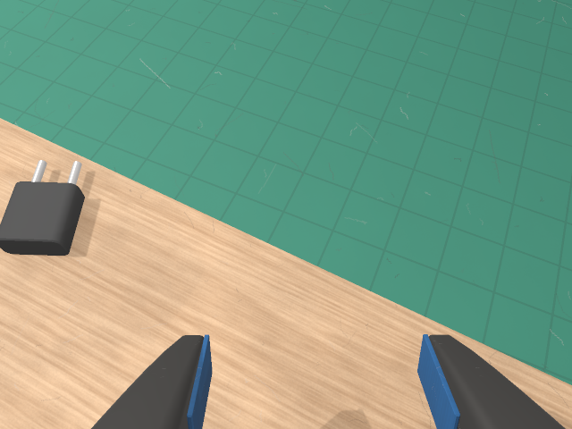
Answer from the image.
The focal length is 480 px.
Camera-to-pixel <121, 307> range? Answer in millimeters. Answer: approximately 230 mm
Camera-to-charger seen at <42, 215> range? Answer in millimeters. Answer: approximately 236 mm
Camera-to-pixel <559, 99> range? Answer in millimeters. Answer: approximately 311 mm
